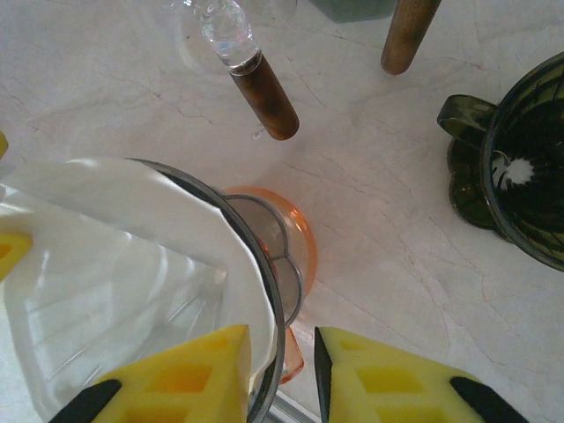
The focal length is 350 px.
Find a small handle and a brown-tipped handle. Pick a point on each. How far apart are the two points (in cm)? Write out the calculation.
Small handle: at (464, 115), depth: about 17.2 cm
Brown-tipped handle: at (414, 15), depth: about 16.6 cm
Offset across the image: about 5.4 cm
Depth offset = 17.2 - 16.6 = 0.6 cm
Total distance = sqrt(offset across the image^2 + depth offset^2) = sqrt(5.4^2 + 0.6^2) = 5.4 cm
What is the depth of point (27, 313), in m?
0.128
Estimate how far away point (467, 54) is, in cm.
23.4
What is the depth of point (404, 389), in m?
0.069
